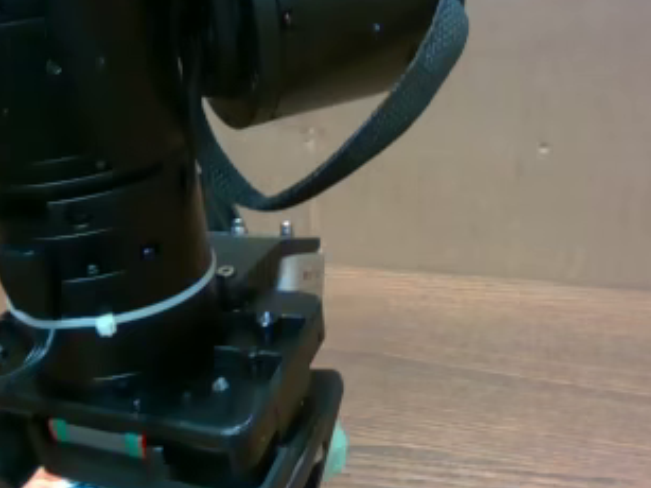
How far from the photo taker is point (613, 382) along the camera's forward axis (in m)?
0.472

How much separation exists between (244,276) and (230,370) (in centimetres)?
3.9

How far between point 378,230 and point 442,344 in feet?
0.503

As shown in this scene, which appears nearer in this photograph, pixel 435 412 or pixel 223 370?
pixel 223 370

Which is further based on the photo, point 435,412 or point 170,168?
point 435,412

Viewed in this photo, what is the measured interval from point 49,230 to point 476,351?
404mm

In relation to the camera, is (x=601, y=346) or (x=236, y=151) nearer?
(x=601, y=346)

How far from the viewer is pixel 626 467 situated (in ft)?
1.286

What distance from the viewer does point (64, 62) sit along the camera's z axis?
0.465 feet

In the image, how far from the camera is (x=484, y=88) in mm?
575

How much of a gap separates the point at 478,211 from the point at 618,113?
0.127 metres

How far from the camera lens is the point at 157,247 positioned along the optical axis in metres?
0.164

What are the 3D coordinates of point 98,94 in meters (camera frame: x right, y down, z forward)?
(-0.049, -0.032, 0.147)

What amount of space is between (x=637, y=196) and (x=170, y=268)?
0.499 meters

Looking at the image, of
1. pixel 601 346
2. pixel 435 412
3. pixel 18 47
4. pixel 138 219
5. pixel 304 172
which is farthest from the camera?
pixel 304 172

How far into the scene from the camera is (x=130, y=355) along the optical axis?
0.169m

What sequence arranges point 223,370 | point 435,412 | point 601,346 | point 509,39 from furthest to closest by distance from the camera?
1. point 509,39
2. point 601,346
3. point 435,412
4. point 223,370

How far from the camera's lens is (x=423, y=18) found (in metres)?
0.190

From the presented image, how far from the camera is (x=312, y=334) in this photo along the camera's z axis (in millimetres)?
199

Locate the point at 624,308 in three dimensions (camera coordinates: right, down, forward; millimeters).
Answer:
(234, 52, 571)

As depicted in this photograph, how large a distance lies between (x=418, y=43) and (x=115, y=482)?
0.473 feet

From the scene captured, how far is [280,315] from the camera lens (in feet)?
0.661

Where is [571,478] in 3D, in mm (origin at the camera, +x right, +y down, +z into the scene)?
(132, 127, 383)
